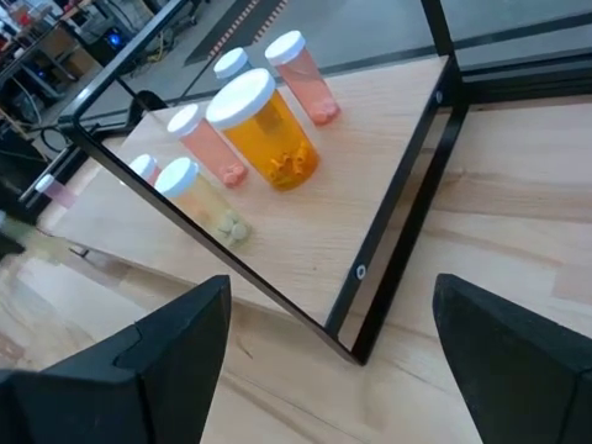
Prompt: Going from the cap at (233,59) to the yellowish medicine bottle at (249,112), what are the camera-frame left/right, up/down and forward/back distances? Use cm. Use signs: + is right and up and forward.
Response: +1.7, -5.3, -5.8

Prompt: Is the width of the yellowish medicine bottle at (249,112) greater than 7 centimeters? Answer yes or no.
Response: No.

